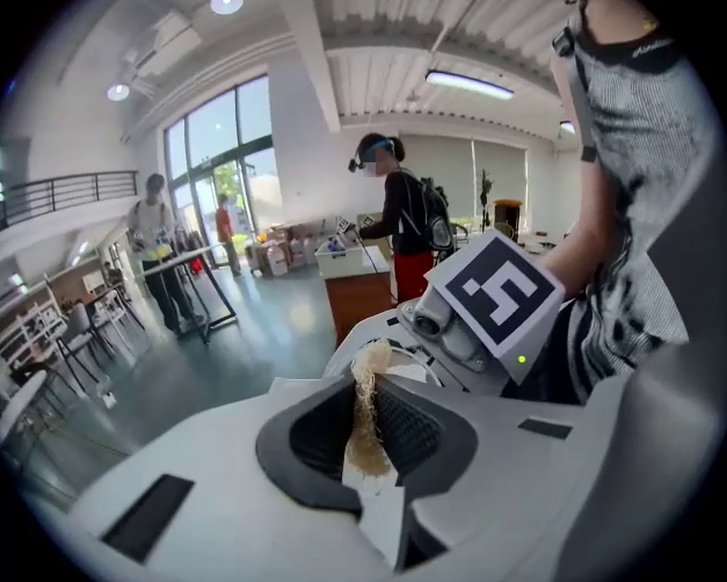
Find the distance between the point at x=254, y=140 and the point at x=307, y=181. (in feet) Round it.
From the point at x=254, y=140 to the point at x=307, y=181 it is 5 feet.
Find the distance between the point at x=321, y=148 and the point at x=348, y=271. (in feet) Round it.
From the point at x=321, y=148 to the point at x=348, y=271 it is 10 feet.
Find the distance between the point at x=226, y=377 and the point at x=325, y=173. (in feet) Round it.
From the point at x=226, y=377 to the point at x=325, y=173 it is 11 feet.
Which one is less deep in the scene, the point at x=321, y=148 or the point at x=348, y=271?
Of the point at x=321, y=148 and the point at x=348, y=271, the shallower in depth is the point at x=348, y=271.
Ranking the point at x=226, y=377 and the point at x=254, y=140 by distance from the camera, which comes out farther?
Depth comparison of the point at x=226, y=377 and the point at x=254, y=140: the farther is the point at x=254, y=140.
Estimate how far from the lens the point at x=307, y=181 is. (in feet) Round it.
The point at x=307, y=181 lies at roughly 10 feet from the camera.
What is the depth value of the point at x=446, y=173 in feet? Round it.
The point at x=446, y=173 sits 10 feet from the camera.
